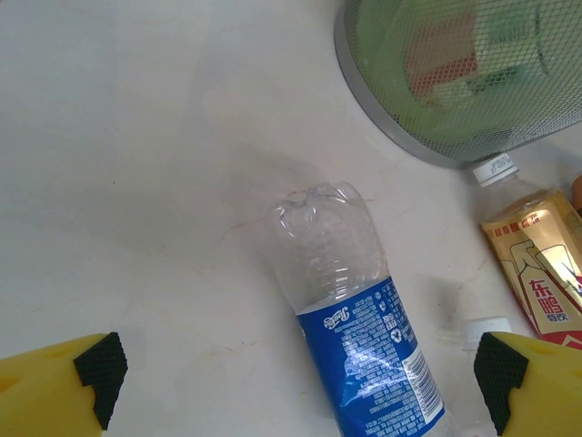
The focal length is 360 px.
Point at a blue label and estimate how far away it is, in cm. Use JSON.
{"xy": [380, 389], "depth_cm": 18.0}
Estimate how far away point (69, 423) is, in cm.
7.4
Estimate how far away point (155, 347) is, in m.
0.185
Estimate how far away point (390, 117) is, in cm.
29.7
